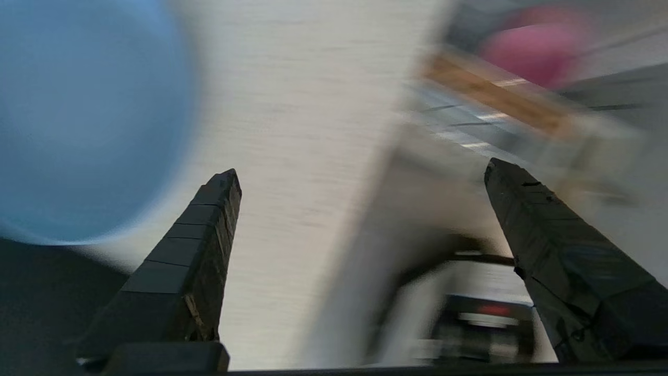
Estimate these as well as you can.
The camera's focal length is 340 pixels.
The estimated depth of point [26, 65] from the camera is 0.23 metres.
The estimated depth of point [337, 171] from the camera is 0.23 metres.
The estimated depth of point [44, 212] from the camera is 0.25 metres.
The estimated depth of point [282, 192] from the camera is 0.24 metres.
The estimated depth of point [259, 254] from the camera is 0.25 metres.
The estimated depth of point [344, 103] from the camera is 0.22 metres.
